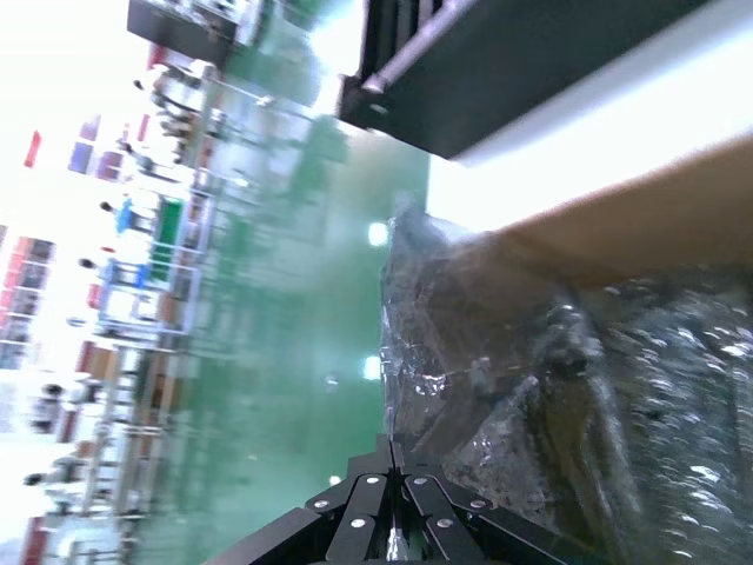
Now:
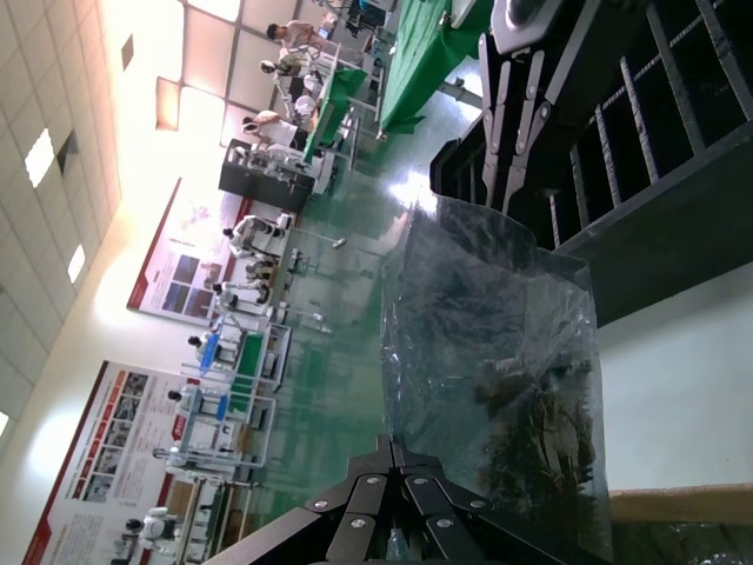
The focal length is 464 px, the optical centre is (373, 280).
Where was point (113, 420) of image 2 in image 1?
[17, 288]
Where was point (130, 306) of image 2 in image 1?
[27, 165]
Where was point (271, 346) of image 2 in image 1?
[192, 215]
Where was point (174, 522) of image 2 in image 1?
[97, 386]
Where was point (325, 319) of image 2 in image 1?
[250, 189]
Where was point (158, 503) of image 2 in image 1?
[77, 368]
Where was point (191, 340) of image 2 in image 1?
[101, 206]
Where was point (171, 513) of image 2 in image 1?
[93, 378]
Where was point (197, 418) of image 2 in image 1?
[113, 287]
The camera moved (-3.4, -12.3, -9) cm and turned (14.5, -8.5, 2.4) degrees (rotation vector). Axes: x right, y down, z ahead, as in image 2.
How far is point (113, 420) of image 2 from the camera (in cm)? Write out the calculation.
Same point in image 1: (17, 288)
Lens distortion: small
With the camera's turn undone = (17, 288) rotated by (-14.5, 8.5, -2.4) degrees = (108, 415)
Disparity in x = 108 - 113 = -5 px, too small to triangulate
Depth by eye ≈ 695.5 cm
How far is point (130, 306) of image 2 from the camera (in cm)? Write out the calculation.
Same point in image 1: (27, 165)
Lens distortion: small
With the camera's turn undone = (27, 165) rotated by (-14.5, 8.5, -2.4) degrees = (129, 301)
Disparity in y = 301 - 306 = -5 px, too small to triangulate
Depth by eye ≈ 757.8 cm
